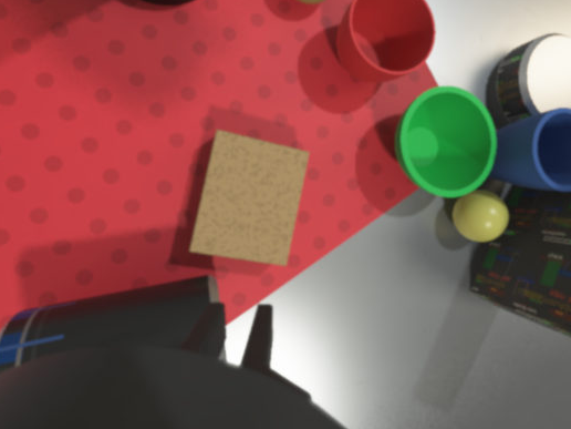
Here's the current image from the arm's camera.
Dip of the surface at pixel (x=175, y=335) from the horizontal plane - 27°
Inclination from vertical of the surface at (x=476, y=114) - 13°
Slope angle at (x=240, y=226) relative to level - 0°
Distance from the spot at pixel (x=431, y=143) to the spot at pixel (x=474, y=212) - 0.067 m
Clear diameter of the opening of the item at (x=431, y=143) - 0.073 m
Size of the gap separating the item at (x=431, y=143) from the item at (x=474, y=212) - 0.016 m
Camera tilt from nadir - 12°
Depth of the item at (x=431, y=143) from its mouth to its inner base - 0.041 m
